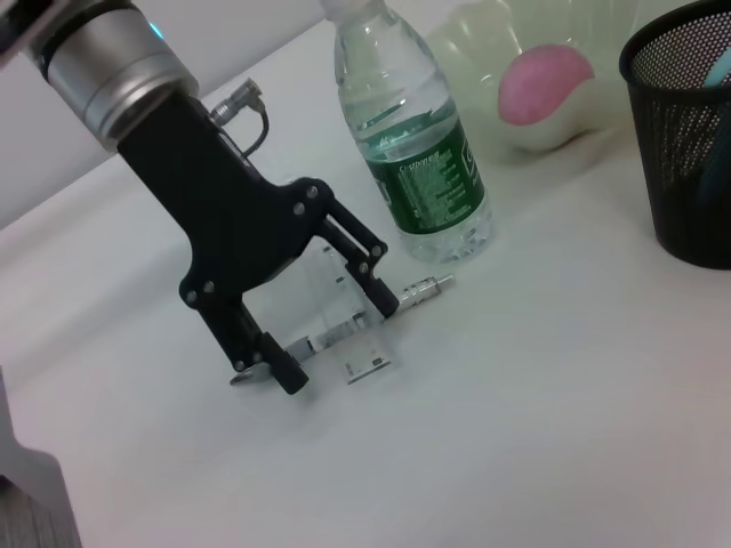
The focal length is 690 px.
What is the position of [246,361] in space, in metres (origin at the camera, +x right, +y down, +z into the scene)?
(-0.065, 0.043, 0.352)

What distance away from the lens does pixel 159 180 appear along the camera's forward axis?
0.324 metres

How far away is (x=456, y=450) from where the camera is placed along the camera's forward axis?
12.82 inches

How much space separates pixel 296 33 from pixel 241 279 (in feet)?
2.107

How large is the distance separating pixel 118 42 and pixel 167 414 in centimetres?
22.4

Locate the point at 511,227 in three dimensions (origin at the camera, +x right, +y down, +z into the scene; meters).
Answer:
(0.086, -0.030, 0.432)

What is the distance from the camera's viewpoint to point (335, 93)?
2.299ft

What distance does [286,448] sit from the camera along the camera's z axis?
0.369 metres

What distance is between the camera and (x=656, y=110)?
0.302 meters

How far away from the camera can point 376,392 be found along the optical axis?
1.223 feet

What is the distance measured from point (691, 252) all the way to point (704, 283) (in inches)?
0.66

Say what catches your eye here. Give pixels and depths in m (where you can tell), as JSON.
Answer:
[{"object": "upright bottle", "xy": [417, 136], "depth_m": 0.371}, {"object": "clear ruler", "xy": [331, 299]}]

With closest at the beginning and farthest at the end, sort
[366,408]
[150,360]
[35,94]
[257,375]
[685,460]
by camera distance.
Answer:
[685,460]
[366,408]
[257,375]
[150,360]
[35,94]

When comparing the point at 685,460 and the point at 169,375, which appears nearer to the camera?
the point at 685,460

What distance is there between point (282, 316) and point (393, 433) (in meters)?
0.139

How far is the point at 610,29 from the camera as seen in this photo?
0.536 meters

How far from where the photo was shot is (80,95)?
1.025 ft

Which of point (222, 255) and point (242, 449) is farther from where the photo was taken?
point (242, 449)
